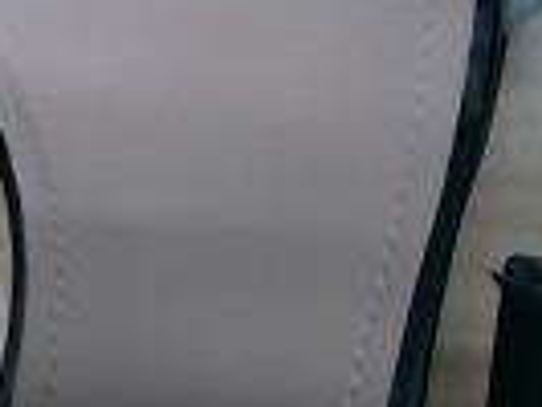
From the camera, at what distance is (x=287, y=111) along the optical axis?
11.3cm

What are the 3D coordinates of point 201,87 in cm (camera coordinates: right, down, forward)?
(-0.9, -1.5, 11.4)

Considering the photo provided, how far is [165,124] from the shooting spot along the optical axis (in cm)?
11.3

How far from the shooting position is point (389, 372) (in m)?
0.101

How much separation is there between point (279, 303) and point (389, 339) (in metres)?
0.013

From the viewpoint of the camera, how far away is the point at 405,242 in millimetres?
108

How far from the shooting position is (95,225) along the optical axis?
108mm

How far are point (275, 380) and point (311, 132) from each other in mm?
32

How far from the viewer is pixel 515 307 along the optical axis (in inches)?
3.77

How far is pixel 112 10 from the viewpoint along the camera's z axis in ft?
0.382

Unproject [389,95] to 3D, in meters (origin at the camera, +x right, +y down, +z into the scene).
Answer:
(0.014, -0.013, 0.114)

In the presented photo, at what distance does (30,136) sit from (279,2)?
0.036m

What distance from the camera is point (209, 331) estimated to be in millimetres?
103

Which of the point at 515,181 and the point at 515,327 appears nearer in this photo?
the point at 515,327

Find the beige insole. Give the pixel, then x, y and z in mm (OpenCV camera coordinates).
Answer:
(213,270), at (-7, 8, 106)

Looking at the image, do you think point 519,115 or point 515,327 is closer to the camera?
point 515,327

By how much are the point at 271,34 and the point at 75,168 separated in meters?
0.030
